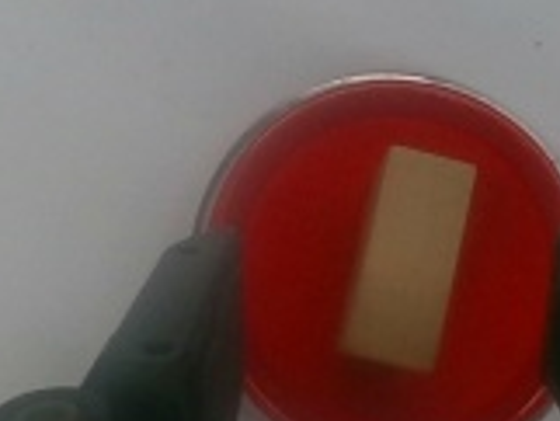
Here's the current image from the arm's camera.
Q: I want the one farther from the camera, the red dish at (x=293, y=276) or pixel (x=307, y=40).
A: Pixel (x=307, y=40) is more distant.
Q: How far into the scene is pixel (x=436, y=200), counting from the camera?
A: Roughly 123 millimetres.
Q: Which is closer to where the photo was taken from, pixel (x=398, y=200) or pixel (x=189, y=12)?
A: Pixel (x=398, y=200) is closer to the camera.
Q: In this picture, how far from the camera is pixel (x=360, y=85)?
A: Pixel (x=360, y=85) sits about 150 millimetres away.
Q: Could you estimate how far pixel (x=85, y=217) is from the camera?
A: Around 160 millimetres.
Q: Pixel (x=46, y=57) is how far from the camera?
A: It's about 166 millimetres away.
